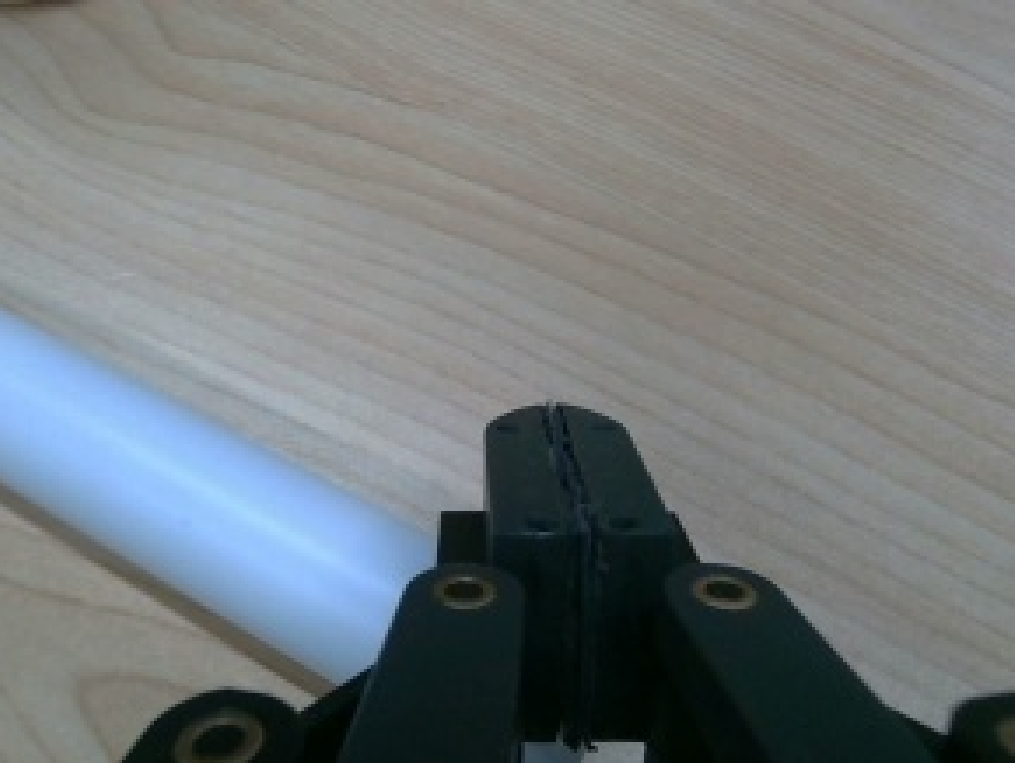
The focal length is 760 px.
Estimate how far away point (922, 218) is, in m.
0.16
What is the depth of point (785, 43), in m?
0.18
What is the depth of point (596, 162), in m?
0.17
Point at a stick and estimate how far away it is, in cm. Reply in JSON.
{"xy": [99, 467], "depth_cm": 12.3}
